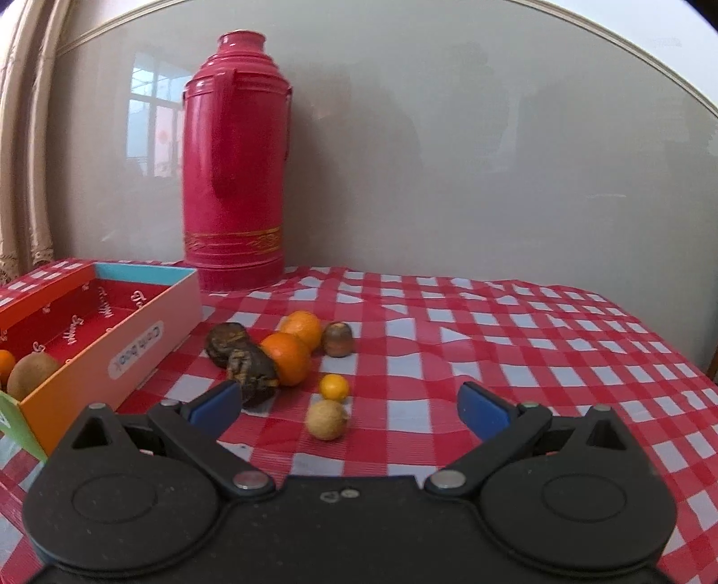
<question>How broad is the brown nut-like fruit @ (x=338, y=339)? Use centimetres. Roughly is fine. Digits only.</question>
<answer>3</answer>
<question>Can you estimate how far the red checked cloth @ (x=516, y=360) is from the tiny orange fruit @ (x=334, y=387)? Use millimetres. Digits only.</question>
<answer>183</answer>
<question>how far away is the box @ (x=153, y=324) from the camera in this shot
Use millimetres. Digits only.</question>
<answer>237</answer>
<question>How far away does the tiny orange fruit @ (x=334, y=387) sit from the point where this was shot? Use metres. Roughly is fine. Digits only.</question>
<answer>0.22</answer>
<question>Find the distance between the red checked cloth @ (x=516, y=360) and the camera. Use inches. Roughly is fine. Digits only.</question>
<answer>11</answer>
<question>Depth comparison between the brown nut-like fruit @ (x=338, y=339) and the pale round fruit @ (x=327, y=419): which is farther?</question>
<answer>brown nut-like fruit</answer>
